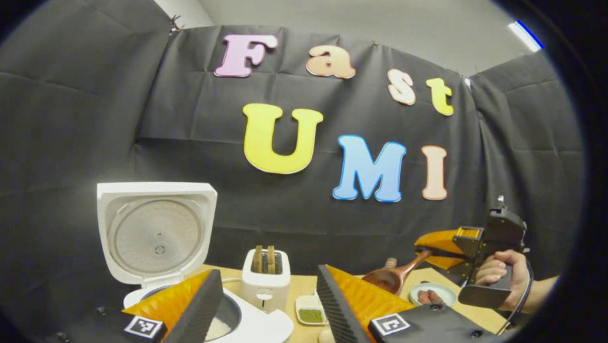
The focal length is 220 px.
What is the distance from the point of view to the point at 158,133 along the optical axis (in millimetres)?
824

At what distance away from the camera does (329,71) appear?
1.008 m

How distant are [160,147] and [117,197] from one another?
719mm

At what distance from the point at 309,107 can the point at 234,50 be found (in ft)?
1.811

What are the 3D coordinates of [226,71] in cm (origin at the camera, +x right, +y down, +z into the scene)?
(-36.8, -59.0, 92.2)

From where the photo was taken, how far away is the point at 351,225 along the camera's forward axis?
97.9 cm

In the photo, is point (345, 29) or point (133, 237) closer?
point (133, 237)

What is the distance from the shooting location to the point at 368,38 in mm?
1067

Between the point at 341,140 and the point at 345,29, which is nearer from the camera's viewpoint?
the point at 341,140

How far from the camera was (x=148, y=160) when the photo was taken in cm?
80.6

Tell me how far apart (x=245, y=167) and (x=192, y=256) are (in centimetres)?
54.8

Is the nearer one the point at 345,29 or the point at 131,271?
the point at 131,271

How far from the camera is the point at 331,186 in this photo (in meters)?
0.975

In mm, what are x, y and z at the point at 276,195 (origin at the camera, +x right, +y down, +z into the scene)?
(-121, 123, 935)

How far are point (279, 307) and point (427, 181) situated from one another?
3.270ft

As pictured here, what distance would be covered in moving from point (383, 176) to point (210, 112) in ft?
2.968

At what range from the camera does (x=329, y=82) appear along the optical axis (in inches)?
39.44

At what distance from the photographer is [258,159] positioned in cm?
92.1

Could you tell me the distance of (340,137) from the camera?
0.984 m

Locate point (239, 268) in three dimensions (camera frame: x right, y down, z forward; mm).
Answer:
(-298, 538, 899)

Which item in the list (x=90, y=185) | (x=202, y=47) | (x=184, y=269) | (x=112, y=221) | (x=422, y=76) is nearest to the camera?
(x=112, y=221)

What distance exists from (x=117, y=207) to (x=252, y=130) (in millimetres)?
734

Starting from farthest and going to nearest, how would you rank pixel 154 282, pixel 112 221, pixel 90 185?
1. pixel 90 185
2. pixel 154 282
3. pixel 112 221
